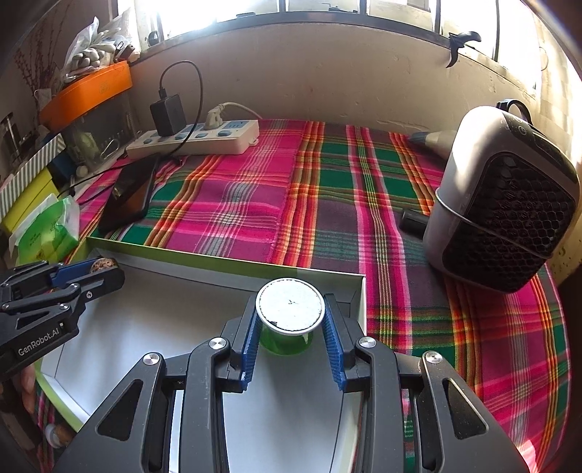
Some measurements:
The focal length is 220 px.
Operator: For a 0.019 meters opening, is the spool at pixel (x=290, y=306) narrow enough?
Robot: no
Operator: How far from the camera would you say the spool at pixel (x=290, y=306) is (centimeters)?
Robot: Depth: 10.4 centimeters.
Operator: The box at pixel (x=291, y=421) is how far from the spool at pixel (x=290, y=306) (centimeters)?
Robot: roughly 6.8 centimeters
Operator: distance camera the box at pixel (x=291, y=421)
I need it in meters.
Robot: The camera is 0.095 meters from the box at pixel (x=291, y=421).
